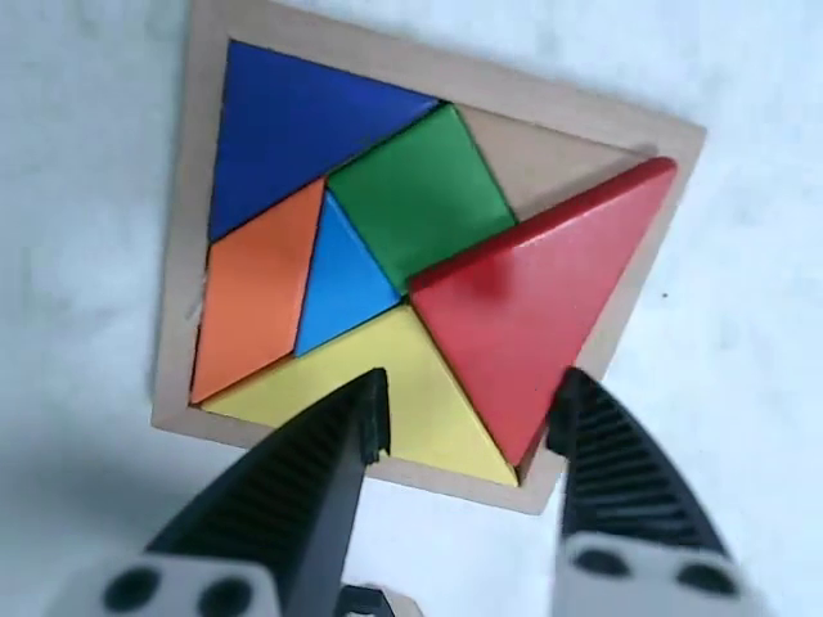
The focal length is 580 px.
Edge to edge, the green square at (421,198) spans 0.036m.
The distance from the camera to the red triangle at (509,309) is 0.159m.
